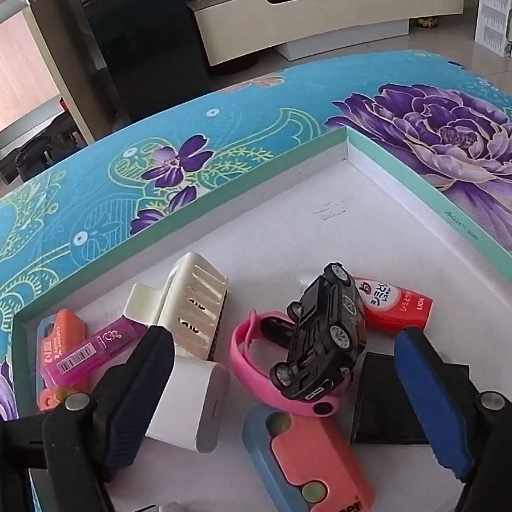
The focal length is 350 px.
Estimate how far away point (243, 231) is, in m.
0.240
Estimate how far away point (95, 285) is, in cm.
22.1
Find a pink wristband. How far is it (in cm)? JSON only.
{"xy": [242, 357], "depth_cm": 15.1}
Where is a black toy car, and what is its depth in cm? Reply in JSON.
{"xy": [323, 338], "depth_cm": 12.2}
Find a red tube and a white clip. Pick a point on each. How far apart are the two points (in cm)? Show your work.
Red tube: at (392, 303), depth ≈ 16.8 cm
White clip: at (192, 303), depth ≈ 16.8 cm
Offset across the image ≈ 10.0 cm
Depth offset = 16.8 − 16.8 = 0.0 cm
Total distance = √(offset across the image² + depth offset²) = √(10.0² + 0.0²) = 10.0 cm
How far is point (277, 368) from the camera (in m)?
0.133
